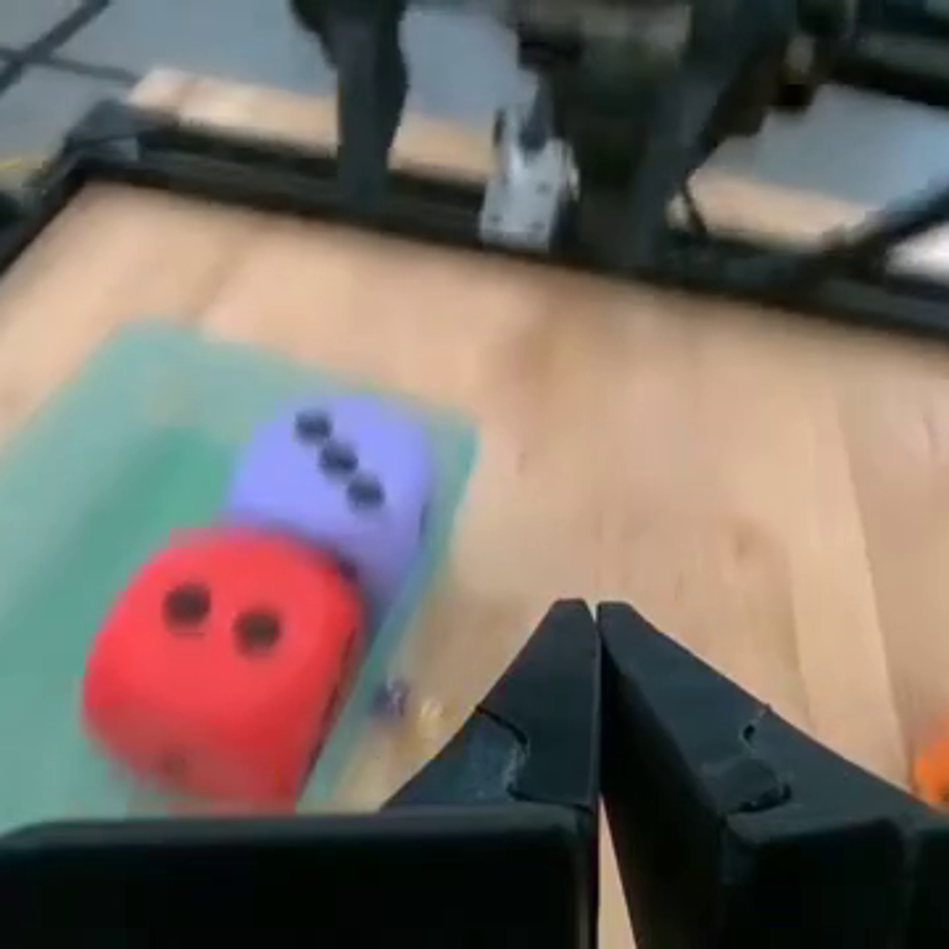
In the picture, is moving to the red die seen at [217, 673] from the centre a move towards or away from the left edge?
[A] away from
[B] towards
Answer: B
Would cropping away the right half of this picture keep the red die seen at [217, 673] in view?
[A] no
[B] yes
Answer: B
